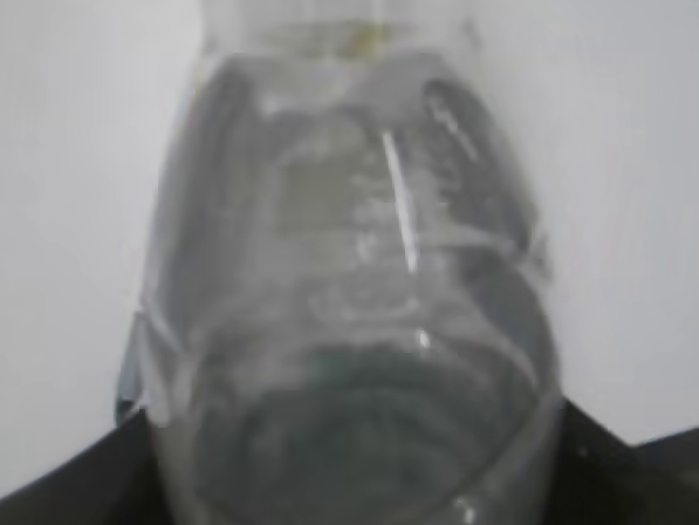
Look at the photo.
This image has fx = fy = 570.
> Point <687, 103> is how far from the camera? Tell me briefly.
Close to 24.3 cm.
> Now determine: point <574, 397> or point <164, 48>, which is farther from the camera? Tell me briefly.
Point <574, 397> is farther.
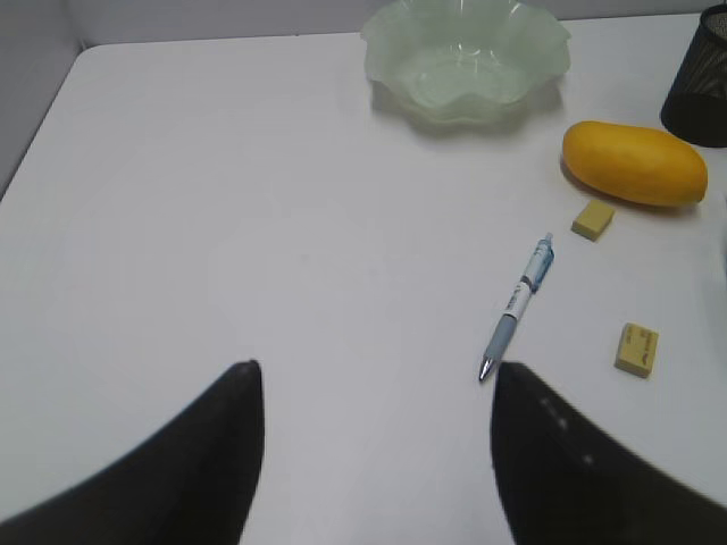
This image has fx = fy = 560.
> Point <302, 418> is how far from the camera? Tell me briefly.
Close to 36.9 cm.
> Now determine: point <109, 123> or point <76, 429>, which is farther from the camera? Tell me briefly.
Point <109, 123> is farther.
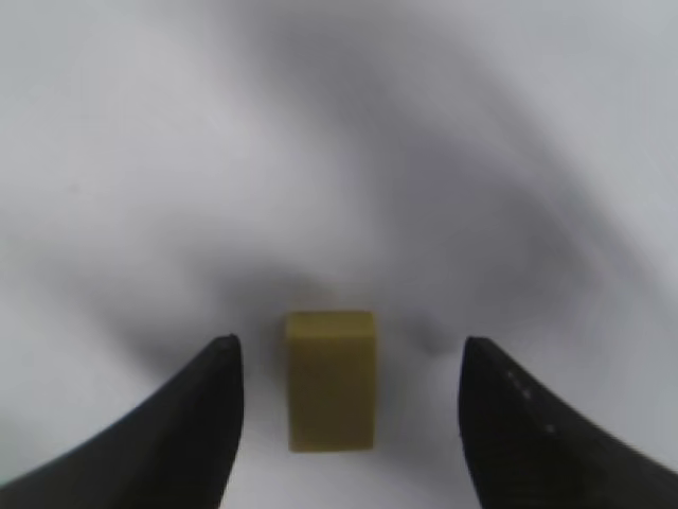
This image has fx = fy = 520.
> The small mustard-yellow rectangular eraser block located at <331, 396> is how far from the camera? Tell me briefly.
Close to 12.5 cm.
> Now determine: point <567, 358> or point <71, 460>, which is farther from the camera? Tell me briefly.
Point <567, 358> is farther.
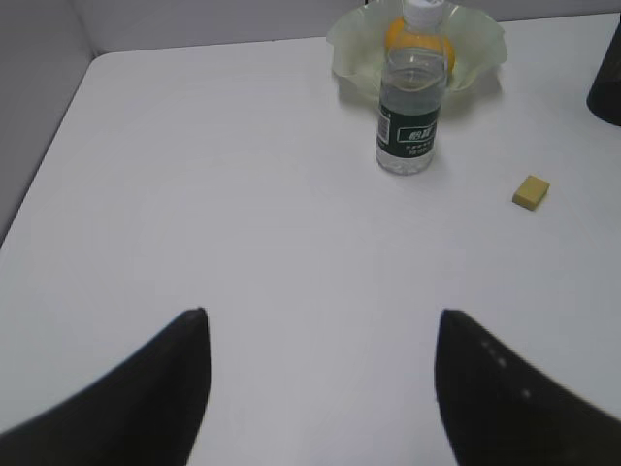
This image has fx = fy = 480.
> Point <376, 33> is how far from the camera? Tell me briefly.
Close to 63.0 cm.
